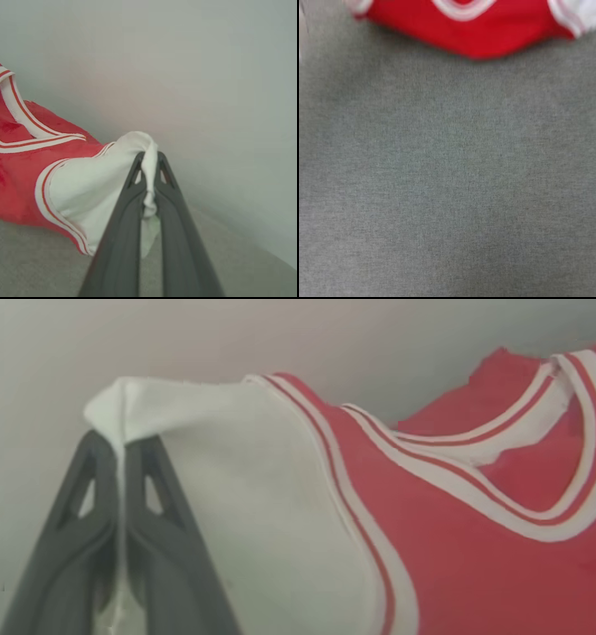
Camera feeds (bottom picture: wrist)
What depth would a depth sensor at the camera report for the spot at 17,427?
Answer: 36.7 centimetres.
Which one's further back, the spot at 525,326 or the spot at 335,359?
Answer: The spot at 525,326.
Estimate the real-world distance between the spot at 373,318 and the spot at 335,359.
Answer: 4.5 centimetres.
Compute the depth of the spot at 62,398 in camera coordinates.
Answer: 37.2 centimetres.
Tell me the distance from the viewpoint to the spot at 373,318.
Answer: 47.5 centimetres.
